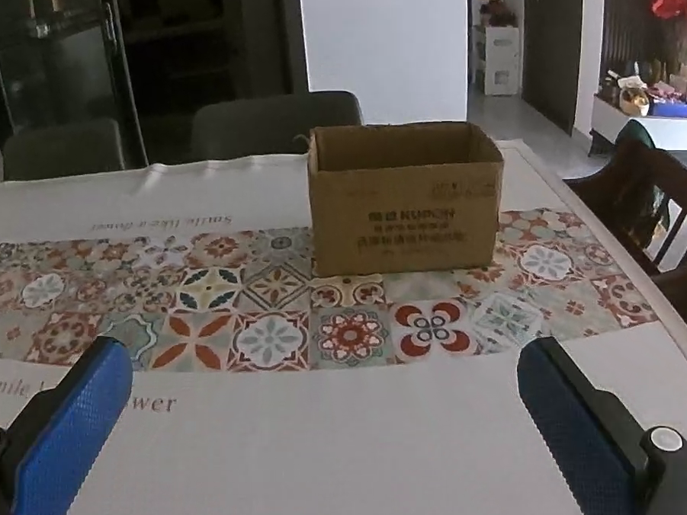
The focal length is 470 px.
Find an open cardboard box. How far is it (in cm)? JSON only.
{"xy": [405, 203], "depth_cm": 53.9}
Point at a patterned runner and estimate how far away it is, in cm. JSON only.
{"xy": [255, 308], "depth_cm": 55.6}
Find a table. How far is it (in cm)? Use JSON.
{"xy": [300, 513], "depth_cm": 32.0}
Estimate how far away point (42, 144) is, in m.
1.00
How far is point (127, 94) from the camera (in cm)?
176.9
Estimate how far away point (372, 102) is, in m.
1.69
